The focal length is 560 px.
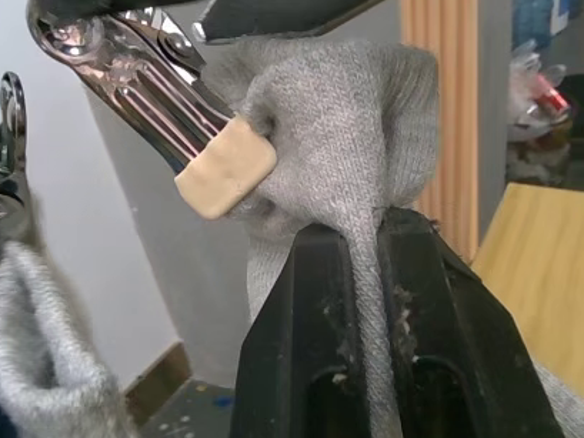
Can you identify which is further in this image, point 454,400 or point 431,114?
point 431,114

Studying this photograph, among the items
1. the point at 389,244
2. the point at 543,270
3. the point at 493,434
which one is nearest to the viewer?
the point at 493,434

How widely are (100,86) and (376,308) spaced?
69 millimetres

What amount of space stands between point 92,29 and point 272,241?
0.167ft

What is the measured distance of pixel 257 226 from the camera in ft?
0.361

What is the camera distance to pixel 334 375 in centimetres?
6.5

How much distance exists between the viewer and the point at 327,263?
0.082 m

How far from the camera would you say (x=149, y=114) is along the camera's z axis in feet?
0.361

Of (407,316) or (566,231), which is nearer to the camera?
(407,316)

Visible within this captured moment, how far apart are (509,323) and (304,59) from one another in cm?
5.0

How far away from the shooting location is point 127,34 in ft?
0.346

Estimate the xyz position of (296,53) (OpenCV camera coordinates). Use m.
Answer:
(0.001, -0.027, 0.091)

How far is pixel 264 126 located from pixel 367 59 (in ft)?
0.071

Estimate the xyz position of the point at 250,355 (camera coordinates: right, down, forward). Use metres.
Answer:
(-0.005, 0.017, 0.072)

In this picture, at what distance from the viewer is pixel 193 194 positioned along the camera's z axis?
0.364 ft

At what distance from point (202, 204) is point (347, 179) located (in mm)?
34

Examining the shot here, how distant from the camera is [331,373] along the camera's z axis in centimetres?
6.5

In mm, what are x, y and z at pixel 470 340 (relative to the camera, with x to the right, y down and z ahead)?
(21, 15, 67)

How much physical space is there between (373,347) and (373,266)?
0.013 metres

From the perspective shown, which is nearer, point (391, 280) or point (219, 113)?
point (391, 280)

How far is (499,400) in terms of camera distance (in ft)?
0.198

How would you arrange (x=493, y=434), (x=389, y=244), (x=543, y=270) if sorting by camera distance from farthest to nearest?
(x=543, y=270) → (x=389, y=244) → (x=493, y=434)

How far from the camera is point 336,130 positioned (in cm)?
9.0
